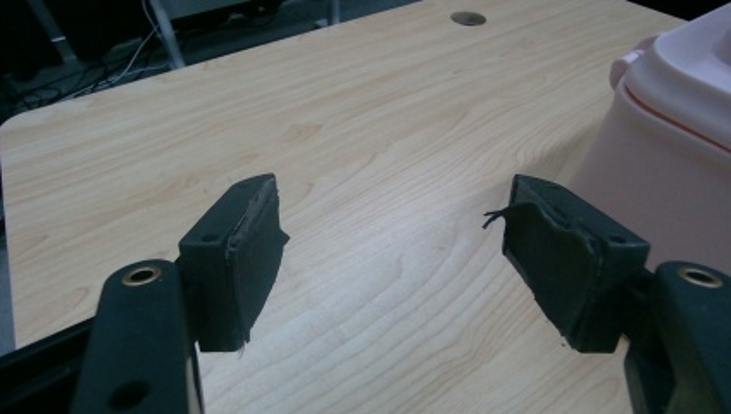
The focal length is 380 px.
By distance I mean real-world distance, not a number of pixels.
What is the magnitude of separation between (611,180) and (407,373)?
145 mm

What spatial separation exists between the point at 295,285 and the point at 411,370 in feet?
0.290

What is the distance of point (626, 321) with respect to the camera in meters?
0.073

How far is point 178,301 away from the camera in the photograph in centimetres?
6.3

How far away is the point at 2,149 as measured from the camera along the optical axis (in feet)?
1.074

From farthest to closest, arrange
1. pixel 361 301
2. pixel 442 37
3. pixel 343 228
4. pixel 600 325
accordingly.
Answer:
pixel 442 37, pixel 343 228, pixel 361 301, pixel 600 325

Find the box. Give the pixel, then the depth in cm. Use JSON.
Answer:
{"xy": [673, 130], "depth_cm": 14.9}

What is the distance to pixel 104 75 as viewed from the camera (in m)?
1.609

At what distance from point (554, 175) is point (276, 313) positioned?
24.6 cm

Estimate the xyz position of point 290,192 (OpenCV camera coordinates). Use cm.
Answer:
(-6.0, -1.2, 29.7)

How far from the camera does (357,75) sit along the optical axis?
416 millimetres

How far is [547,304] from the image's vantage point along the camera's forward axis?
86 millimetres

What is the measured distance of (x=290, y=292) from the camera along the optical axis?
24.0 cm

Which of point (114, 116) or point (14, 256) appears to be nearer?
point (14, 256)

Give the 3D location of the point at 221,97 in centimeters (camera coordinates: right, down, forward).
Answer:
(-14.8, -11.3, 38.4)

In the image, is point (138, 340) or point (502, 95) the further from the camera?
point (502, 95)

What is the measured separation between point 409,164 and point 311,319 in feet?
0.512

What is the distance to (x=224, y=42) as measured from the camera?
1.811m
